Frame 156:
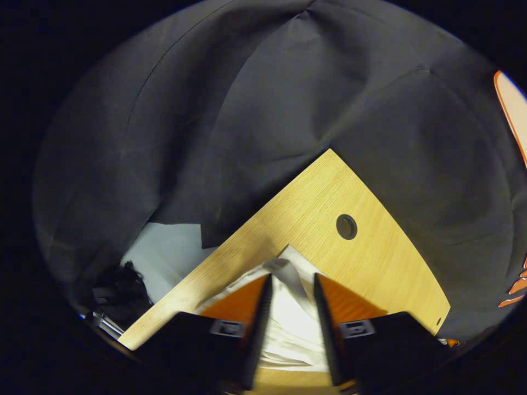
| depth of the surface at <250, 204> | 17.3 in |
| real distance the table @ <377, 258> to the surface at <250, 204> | 13.1 in |
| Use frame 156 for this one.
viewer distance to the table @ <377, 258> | 11.4 in |
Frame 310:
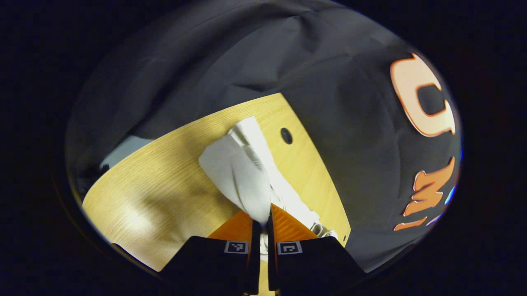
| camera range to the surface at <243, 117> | 11.2 in |
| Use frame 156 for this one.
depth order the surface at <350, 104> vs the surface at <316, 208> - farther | the surface at <316, 208> |
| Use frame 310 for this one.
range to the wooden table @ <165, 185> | 5.3 in |
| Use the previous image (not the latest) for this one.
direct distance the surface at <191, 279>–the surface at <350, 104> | 14.3 in |
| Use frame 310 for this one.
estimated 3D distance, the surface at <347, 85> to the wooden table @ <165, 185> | 20.0 in |
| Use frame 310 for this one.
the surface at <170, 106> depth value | 15.5 in |
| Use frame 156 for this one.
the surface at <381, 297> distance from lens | 9.8 in |
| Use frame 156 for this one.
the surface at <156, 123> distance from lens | 8.9 in |
